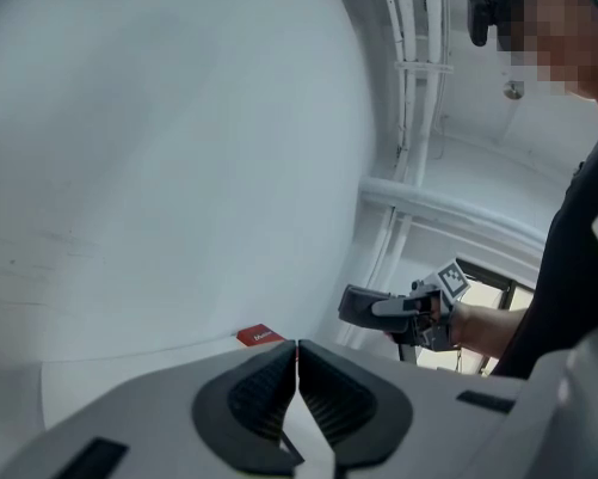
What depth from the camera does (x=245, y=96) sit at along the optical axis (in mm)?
432

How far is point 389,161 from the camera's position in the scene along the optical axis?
1850 millimetres

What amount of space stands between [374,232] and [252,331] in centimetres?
168.3

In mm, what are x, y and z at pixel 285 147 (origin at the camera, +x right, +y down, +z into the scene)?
(-49, -351, 649)

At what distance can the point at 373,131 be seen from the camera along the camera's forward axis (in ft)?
5.12

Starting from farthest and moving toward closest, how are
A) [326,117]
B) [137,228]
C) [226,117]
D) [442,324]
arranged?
[326,117] → [226,117] → [137,228] → [442,324]

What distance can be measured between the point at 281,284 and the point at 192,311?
491 mm

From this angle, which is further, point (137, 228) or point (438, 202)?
point (438, 202)

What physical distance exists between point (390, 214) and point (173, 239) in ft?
6.00

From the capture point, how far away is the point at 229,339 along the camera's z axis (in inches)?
24.64

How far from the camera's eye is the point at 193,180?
398mm

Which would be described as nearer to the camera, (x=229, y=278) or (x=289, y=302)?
(x=229, y=278)

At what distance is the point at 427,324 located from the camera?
0.867ft

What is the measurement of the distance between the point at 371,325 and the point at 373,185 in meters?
1.53

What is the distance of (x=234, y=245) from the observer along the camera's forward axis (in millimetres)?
573

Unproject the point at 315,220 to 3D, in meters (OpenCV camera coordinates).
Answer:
(0.097, -0.112, 1.040)

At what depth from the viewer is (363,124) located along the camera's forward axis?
128.8 centimetres

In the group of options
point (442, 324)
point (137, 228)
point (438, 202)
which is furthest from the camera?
point (438, 202)

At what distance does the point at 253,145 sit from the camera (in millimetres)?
521

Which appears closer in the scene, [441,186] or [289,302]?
[289,302]

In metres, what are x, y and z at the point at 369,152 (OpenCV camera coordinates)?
(0.682, -0.855, 1.617)

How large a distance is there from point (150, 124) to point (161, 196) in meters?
0.15

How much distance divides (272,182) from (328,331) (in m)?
1.72
